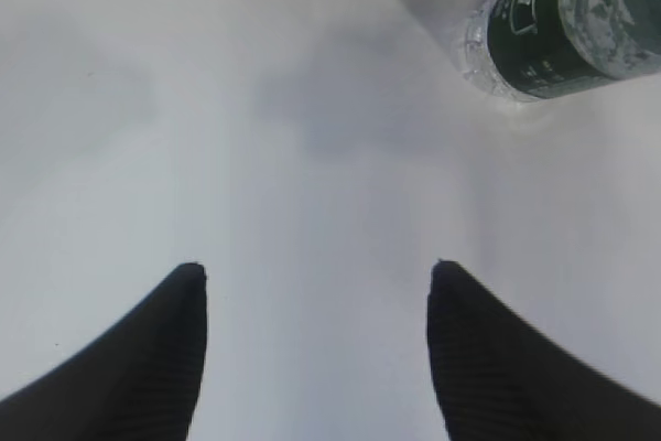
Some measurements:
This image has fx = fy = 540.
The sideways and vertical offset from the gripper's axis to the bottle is 9.1cm to the right and 4.7cm up.
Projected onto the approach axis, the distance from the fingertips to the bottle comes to 9.4cm.
